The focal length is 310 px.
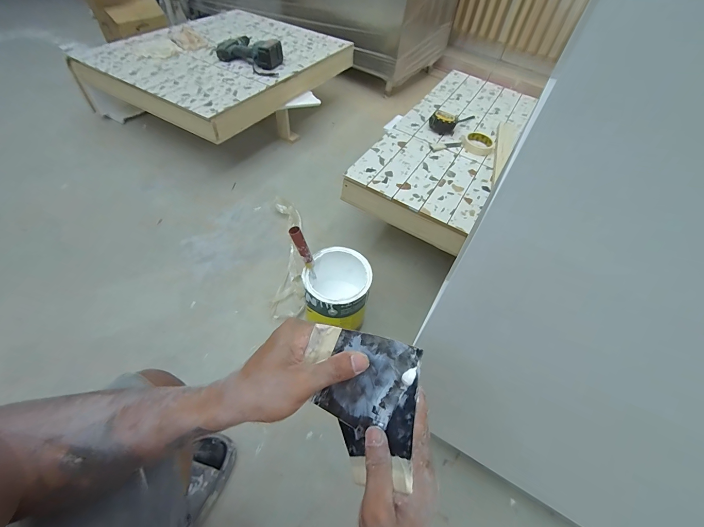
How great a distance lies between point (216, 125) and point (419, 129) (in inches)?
27.14

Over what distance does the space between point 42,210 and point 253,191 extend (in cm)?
84.9

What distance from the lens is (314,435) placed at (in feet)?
2.335

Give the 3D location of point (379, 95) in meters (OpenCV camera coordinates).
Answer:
(0.162, -1.006, 1.882)

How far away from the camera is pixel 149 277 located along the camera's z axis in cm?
99.9

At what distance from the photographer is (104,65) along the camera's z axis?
122.4cm

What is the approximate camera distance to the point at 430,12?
1993 mm

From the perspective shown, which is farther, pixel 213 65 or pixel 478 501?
pixel 213 65

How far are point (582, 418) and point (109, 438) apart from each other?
733mm

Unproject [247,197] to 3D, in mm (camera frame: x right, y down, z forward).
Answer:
(-416, -261, 1246)

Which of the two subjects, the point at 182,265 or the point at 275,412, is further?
the point at 182,265

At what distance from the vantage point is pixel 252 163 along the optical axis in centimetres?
137.7

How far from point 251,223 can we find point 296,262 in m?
0.279

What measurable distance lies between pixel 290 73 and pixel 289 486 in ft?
4.600

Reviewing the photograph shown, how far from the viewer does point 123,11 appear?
1.654 meters

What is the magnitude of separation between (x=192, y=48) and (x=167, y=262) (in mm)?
993

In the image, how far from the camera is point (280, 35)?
5.196ft

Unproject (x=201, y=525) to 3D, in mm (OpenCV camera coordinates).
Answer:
(-288, 501, 601)

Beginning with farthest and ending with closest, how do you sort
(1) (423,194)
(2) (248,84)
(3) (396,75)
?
(3) (396,75) → (2) (248,84) → (1) (423,194)

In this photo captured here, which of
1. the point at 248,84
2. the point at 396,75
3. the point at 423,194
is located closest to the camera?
the point at 423,194

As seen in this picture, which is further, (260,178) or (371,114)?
(371,114)

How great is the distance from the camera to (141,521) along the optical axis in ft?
1.082

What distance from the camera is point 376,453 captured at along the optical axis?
0.290 metres
